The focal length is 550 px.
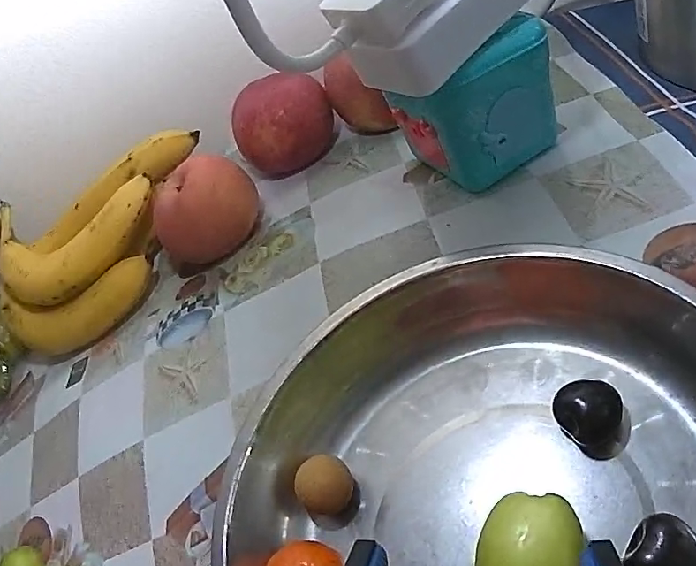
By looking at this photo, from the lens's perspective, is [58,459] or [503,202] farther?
[58,459]

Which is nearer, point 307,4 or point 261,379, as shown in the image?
point 261,379

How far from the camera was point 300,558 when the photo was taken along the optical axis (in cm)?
18.7

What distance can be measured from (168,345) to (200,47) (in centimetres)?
24.0

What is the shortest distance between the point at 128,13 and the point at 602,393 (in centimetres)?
43.3

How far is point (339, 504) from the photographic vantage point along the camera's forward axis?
0.691 ft

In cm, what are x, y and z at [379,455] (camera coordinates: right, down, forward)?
(1.3, 7.5, 22.8)

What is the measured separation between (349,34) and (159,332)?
227 millimetres

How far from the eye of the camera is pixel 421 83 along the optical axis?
0.760 ft

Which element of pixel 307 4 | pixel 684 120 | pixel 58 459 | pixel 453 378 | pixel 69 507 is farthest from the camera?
pixel 307 4

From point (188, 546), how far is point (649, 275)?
251 mm

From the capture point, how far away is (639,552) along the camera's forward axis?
0.465 ft

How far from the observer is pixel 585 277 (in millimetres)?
208

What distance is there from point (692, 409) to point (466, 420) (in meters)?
0.095

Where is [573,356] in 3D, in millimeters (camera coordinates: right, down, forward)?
(95, 30, 215)

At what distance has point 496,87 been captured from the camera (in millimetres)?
255

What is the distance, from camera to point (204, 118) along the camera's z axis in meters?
0.442

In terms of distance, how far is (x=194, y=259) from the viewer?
36.0 centimetres

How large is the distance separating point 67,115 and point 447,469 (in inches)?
16.94

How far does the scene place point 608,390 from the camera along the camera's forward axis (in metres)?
0.184

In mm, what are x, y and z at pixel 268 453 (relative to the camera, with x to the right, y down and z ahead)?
(-36, 72, 228)

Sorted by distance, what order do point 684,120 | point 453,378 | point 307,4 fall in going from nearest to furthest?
point 453,378, point 684,120, point 307,4

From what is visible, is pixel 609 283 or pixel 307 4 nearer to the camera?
pixel 609 283
